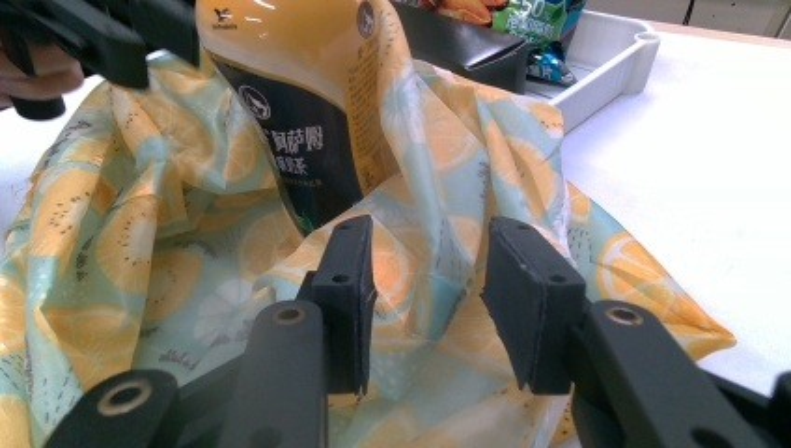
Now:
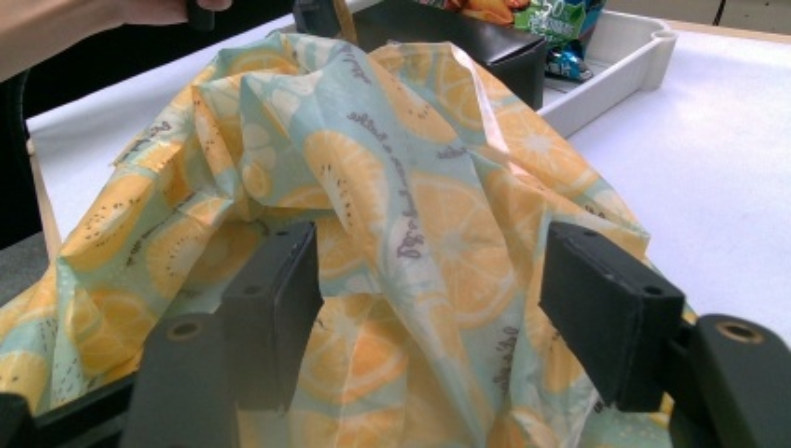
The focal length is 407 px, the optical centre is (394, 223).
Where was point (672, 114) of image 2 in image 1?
[657, 120]
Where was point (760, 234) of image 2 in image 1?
[754, 250]
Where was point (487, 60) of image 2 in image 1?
[465, 64]
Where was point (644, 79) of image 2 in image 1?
[628, 83]
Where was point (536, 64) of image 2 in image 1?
[517, 68]
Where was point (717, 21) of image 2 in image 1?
[687, 21]
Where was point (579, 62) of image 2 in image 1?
[560, 64]
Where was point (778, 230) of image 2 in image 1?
[773, 246]
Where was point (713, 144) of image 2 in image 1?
[700, 152]
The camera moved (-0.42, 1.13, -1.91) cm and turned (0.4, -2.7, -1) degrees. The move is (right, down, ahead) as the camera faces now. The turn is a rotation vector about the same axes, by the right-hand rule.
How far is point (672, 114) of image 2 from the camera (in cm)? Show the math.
In image 1: (657, 120)
Lens distortion: small
Without the rotation = (657, 120) rotated by (-0.4, 2.7, 1) degrees = (686, 125)
Disparity in x = 686 - 672 = 14 px
Pixels from centre = 686 - 394 = 292 px
Depth = (focal length * move right - pixels from centre * move ahead) / disparity = (407 * (-0.42) - 292 * (-1.91)) / 14 = (-170.94 - (-557.72)) / 14 = 386.78 / 14 = 27.6 cm
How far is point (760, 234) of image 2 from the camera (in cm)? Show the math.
In image 1: (754, 250)
Lens distortion: small
Without the rotation = (754, 250) rotated by (-0.4, 2.7, 1) degrees = (789, 261)
Disparity in x = 789 - 760 = 29 px
Pixels from centre = 789 - 394 = 395 px
Depth = (focal length * move right - pixels from centre * move ahead) / disparity = (407 * (-0.42) - 395 * (-1.91)) / 29 = (-170.94 - (-754.45)) / 29 = 583.51 / 29 = 20.1 cm
